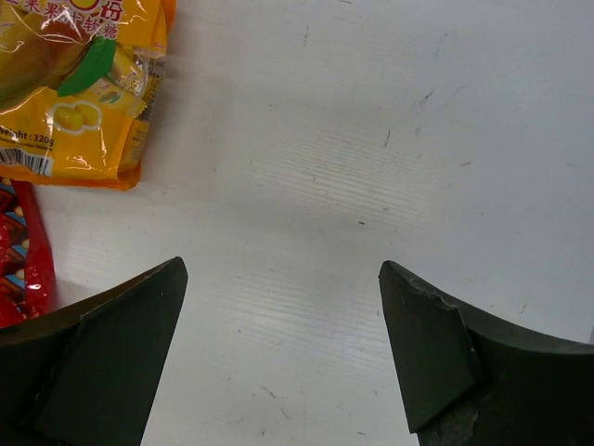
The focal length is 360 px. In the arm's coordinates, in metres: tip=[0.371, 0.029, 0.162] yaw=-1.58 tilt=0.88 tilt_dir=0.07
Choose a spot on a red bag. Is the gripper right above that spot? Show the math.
Red bag: at (28, 281)
Going straight down, the gripper lands at: (307, 247)
Offset right in the picture ≈ -0.230 m
Offset up in the picture ≈ -0.029 m
Picture right, in the arm's axes = (cos(yaw), sin(yaw)) = (cos(-1.58), sin(-1.58)) = (-0.009, -1.000)
Picture up, in the arm's axes = (-sin(yaw), cos(yaw)) = (1.000, -0.009)
Move = offset right * picture right + offset up * picture up = -0.230 * (-0.009, -1.000) + (-0.029) * (1.000, -0.009) = (-0.027, 0.230) m
Goal = tip + move = (0.371, 0.029) + (-0.027, 0.230) = (0.344, 0.259) m
Distance to move = sqrt((-0.027)^2 + 0.230^2) = 0.232 m
Lined up (within 0.02 m)? 0.232 >= 0.02, so no
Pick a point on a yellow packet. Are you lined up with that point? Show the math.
Yellow packet: at (83, 60)
Going straight down, the gripper lands at: (307, 247)
Offset right in the picture ≈ -0.147 m
Offset up in the picture ≈ 0.128 m
Picture right, in the arm's axes = (cos(yaw), sin(yaw)) = (cos(-1.58), sin(-1.58)) = (-0.009, -1.000)
Picture up, in the arm's axes = (-sin(yaw), cos(yaw)) = (1.000, -0.009)
Move = offset right * picture right + offset up * picture up = -0.147 * (-0.009, -1.000) + 0.128 * (1.000, -0.009) = (0.129, 0.146) m
Goal = tip + move = (0.371, 0.029) + (0.129, 0.146) = (0.500, 0.175) m
Distance to move = sqrt(0.129^2 + 0.146^2) = 0.195 m
Lined up (within 0.02 m)? 0.195 >= 0.02, so no
